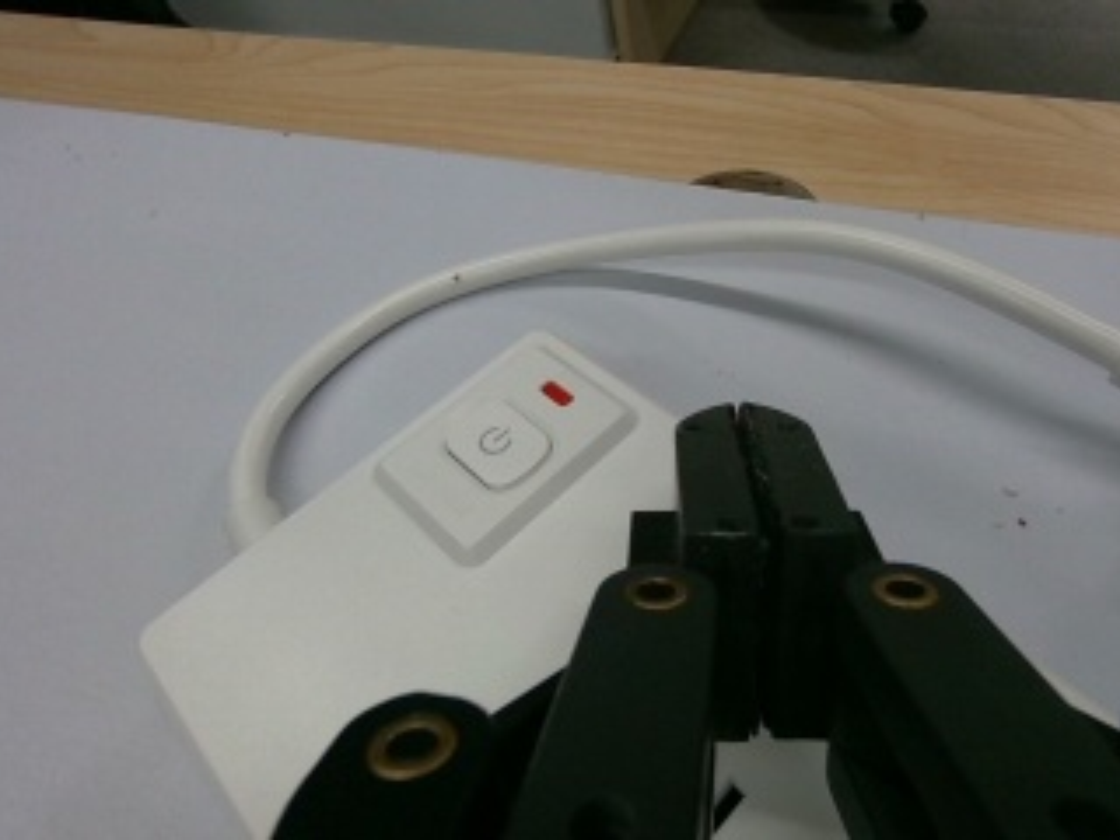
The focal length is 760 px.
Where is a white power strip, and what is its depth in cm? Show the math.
Location: (418, 586)
Opposite edges: (208, 756), (662, 411)
Size in pixels = sqrt((662 - 208)**2 + (756 - 411)**2) = 570 px
Actual size ~ 8.3 cm
Distance = focal length * actual size / size in pixels = 760 * 8.3 / 570 = 11.1 cm
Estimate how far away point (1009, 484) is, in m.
0.146
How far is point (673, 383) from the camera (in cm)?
16.9
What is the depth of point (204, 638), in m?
0.114
